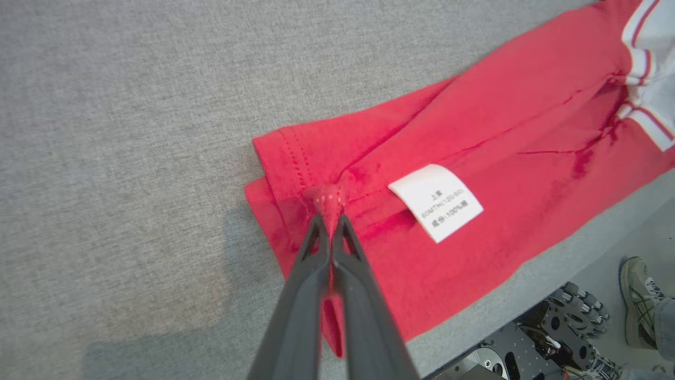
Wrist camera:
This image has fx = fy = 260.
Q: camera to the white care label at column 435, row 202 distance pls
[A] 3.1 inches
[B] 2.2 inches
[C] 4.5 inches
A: [C]
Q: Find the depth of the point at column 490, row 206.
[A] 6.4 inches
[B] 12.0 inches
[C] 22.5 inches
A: [A]
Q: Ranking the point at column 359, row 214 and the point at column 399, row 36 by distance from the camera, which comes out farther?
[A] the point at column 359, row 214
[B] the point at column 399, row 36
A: [B]
